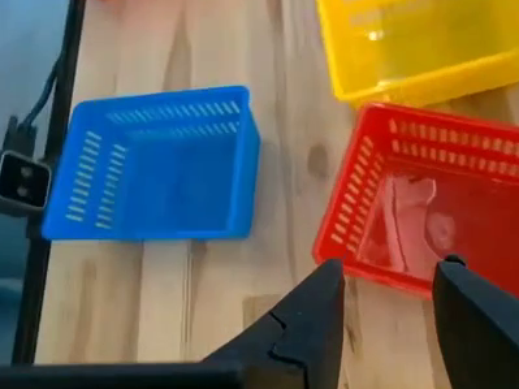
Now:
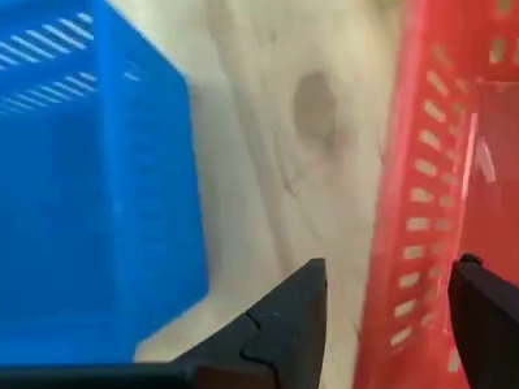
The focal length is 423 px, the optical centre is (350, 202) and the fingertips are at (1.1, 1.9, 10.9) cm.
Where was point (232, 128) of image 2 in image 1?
[277, 162]
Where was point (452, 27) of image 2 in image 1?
[373, 132]
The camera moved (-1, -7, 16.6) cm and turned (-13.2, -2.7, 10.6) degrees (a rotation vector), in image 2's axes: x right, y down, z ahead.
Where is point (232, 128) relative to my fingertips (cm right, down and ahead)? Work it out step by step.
In image 1: (277, 162)
Lens distortion: small
With the camera's turn undone = (277, 162) rotated by (13.2, 2.7, -10.6) degrees = (279, 74)
Parallax in y = 74 - 128 = -54 px
Pixels from centre = 74 - 202 = -128 px
Depth = (focal length * move down - pixels from centre * move ahead) / parallax = (423 * (-7) - (-128) * 16.6) / (-54) = (-2961 - (-2124.8)) / (-54) = -836.2 / (-54) = 15.5 cm
Right of the camera = (x - centre x) * depth / focal length = (232 - 350) * 15.5 / 423 = -4.3 cm
Down from the camera = (y - centre y) * depth / focal length = (128 - 202) * 15.5 / 423 = -2.7 cm
From the fingertips = (right, down, depth) - fingertips = (-4.3, -2.7, 15.5) - (1.1, 1.9, 10.9) = (-5.4, -4.6, 4.6) cm
If I closed now, would that point be between the fingertips? no
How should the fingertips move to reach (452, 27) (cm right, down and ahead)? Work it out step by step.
In image 1: (373, 132)
Lens distortion: small
With the camera's turn undone = (373, 132) rotated by (13.2, 2.7, -10.6) degrees = (372, 21)
Parallax in x = 372 - 452 = -80 px
Pixels from centre = 372 - 350 = 22 px
Depth = (focal length * move right - pixels from centre * move ahead) / parallax = (423 * (-1) - 22 * 16.6) / (-80) = (-423 - 365.2) / (-80) = -788.2 / (-80) = 9.9 cm
Right of the camera = (x - centre x) * depth / focal length = (452 - 350) * 9.9 / 423 = 2.4 cm
Down from the camera = (y - centre y) * depth / focal length = (27 - 202) * 9.9 / 423 = -4.1 cm
From the fingertips = (right, down, depth) - fingertips = (2.4, -4.1, 9.9) - (1.1, 1.9, 10.9) = (1.3, -6.0, -1.0) cm
If I closed now, would that point be between the fingertips? no
